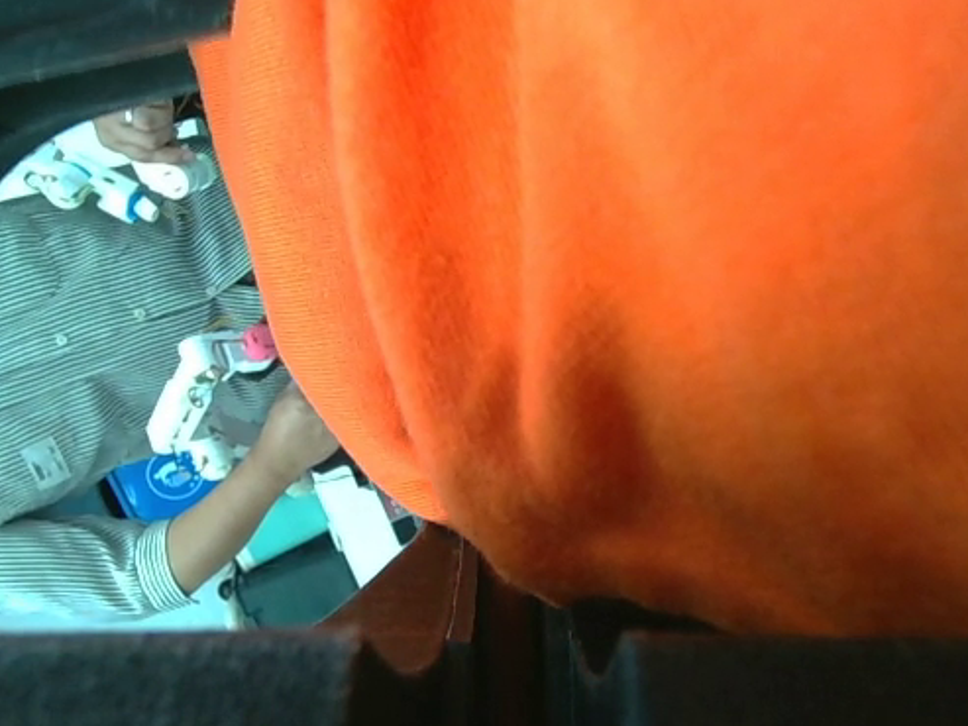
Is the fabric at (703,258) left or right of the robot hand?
right

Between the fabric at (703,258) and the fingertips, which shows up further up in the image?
the fabric at (703,258)

